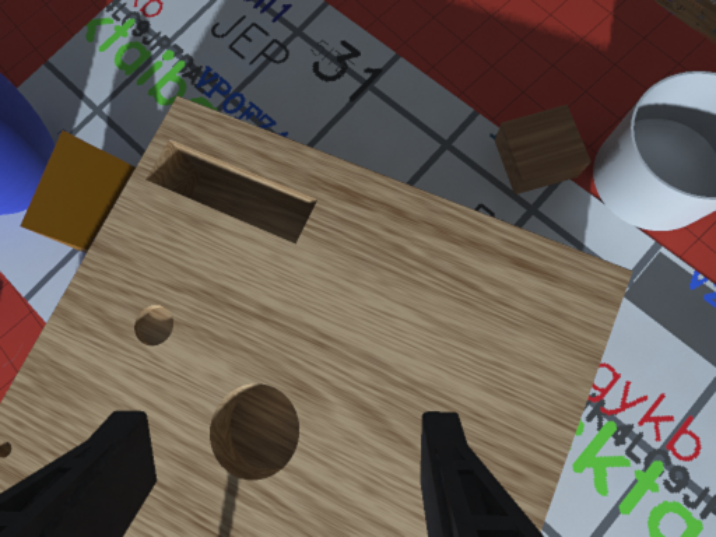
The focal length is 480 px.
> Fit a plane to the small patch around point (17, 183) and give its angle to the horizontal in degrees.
78
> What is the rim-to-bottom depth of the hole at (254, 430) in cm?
2
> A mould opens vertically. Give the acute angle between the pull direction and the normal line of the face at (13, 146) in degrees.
84
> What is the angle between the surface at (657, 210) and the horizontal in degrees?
90
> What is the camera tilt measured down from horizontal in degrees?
76
